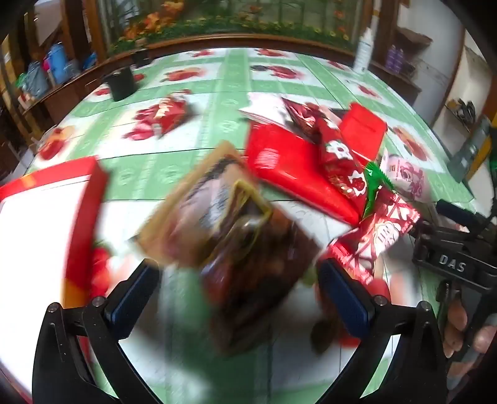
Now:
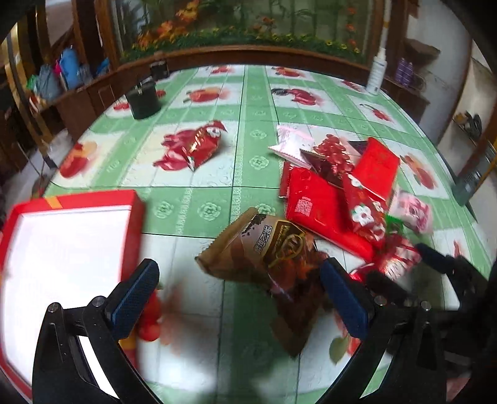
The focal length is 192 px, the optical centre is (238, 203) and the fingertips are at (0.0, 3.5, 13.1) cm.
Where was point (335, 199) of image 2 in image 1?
[309, 154]
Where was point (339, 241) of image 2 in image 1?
[316, 201]
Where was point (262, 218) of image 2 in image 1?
[218, 172]
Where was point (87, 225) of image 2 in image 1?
[52, 199]
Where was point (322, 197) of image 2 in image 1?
[292, 151]
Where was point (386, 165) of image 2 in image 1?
[372, 128]
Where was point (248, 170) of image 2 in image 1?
[215, 133]
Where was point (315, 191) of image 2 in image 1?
[284, 144]
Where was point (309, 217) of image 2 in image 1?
[275, 170]
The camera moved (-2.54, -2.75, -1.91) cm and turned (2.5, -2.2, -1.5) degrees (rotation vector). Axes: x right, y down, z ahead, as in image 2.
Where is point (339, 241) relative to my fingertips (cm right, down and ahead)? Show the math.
Same point in image 1: (316, 201)
Lens distortion: too large to triangulate
Estimated depth ~ 14.2 cm
Right of the camera ~ 8.4 cm
Down from the camera ~ 3.2 cm
Offset = (right, down, depth) - fingertips = (8.4, 3.2, 14.2) - (0.0, 3.5, 13.1) = (8.4, -0.3, 1.1) cm
Between the fingers? no
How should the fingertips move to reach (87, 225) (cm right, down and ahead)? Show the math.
Same point in image 1: (52, 199)
Lens distortion: too large to triangulate
Estimated depth ~ 15.8 cm
Right of the camera ~ -16.4 cm
Down from the camera ~ 2.3 cm
Offset = (right, down, depth) - fingertips = (-16.4, 2.3, 15.8) - (0.0, 3.5, 13.1) = (-16.4, -1.2, 2.7) cm
Between the fingers? no
